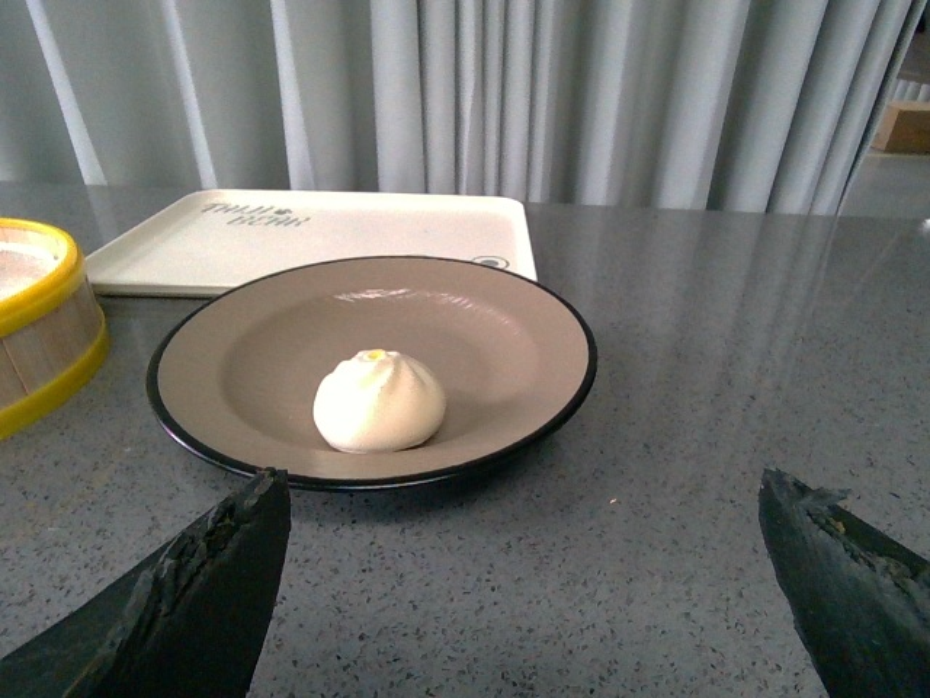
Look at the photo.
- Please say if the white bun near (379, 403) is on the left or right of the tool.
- left
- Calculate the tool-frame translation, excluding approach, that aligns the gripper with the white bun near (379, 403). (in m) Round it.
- left: 0.04 meters / down: 0.07 meters
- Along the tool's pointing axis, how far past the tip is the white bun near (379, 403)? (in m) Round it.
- roughly 0.12 meters
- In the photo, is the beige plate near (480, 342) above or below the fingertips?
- above
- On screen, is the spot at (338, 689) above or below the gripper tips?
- below
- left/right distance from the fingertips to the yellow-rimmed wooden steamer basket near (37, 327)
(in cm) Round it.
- left: 24 centimeters
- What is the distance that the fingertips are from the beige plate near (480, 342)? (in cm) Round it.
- roughly 26 centimeters
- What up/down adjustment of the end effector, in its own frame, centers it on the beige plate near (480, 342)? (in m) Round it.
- down: 0.10 meters
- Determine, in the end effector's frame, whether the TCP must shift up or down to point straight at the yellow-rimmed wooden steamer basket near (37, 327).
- down
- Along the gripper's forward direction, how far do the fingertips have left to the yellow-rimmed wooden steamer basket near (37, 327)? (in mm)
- roughly 203 millimeters
